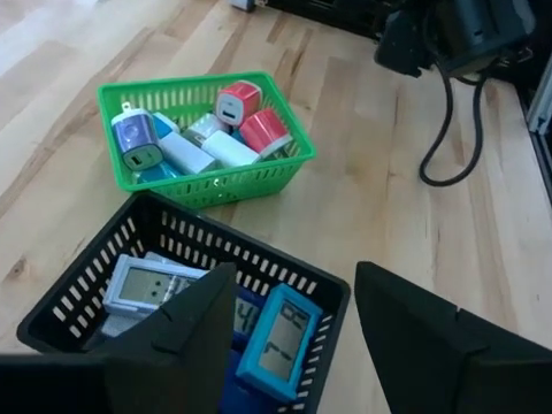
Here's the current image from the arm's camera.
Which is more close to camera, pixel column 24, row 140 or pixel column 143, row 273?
Pixel column 143, row 273.
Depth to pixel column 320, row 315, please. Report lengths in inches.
Around 9.6 inches.
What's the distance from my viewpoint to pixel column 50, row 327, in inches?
Around 7.7 inches.
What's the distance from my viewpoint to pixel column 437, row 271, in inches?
Around 12.9 inches.
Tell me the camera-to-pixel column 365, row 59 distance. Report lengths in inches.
Around 20.4 inches.
